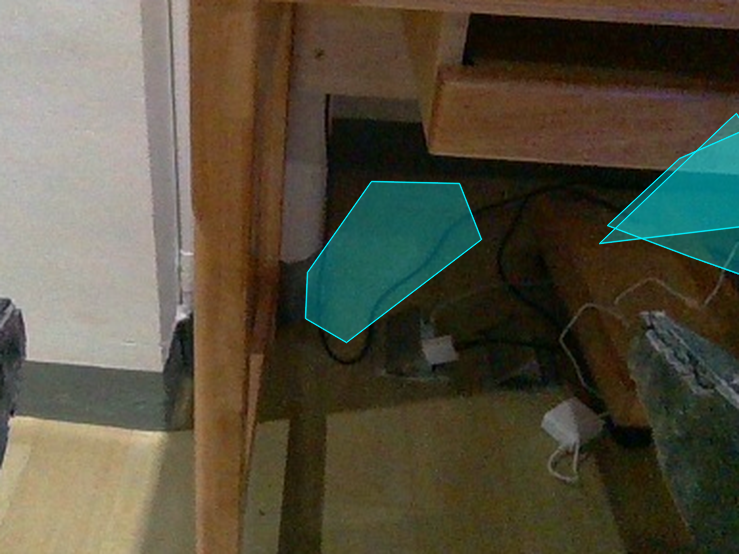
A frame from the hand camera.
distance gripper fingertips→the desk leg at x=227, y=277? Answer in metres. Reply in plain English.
About 0.394 meters straight-line.
